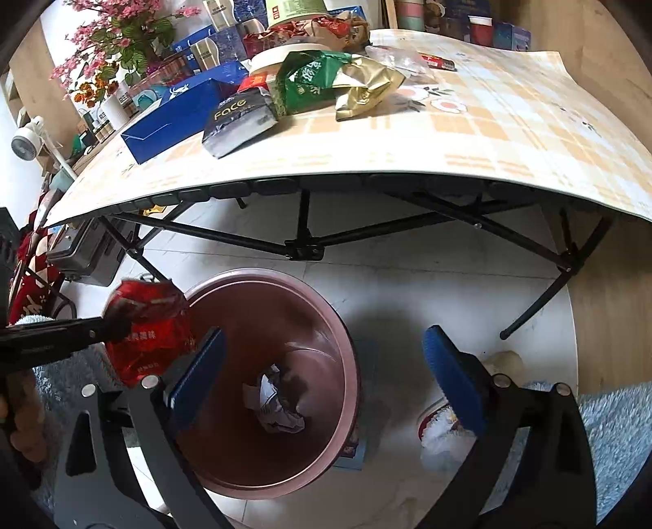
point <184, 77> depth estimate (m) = 0.633
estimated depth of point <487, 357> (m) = 0.456
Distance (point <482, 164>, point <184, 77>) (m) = 1.032
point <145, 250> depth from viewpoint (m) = 0.901
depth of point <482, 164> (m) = 0.098
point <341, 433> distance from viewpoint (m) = 0.173
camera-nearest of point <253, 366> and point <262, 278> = point <262, 278>
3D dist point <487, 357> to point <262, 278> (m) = 0.514
